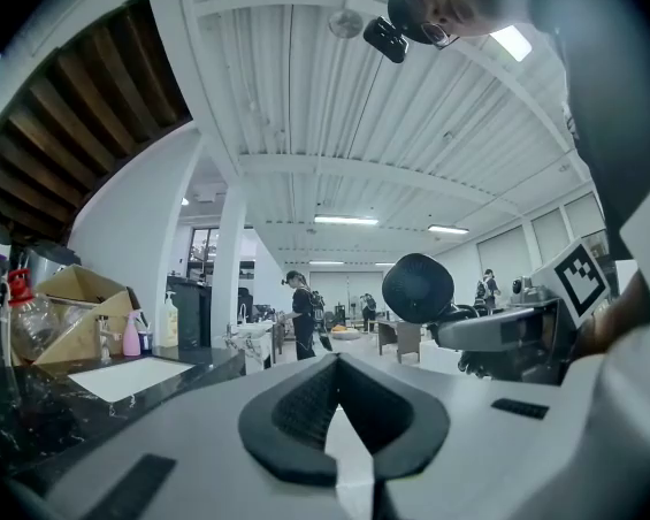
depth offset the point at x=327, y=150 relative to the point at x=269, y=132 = 0.28 m.
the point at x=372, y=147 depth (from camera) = 1.87 m.
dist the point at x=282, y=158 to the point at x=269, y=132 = 0.36 m.
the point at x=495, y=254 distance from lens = 3.51 m.
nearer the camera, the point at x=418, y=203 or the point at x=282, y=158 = The point at x=282, y=158.
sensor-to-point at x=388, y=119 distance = 1.46 m.
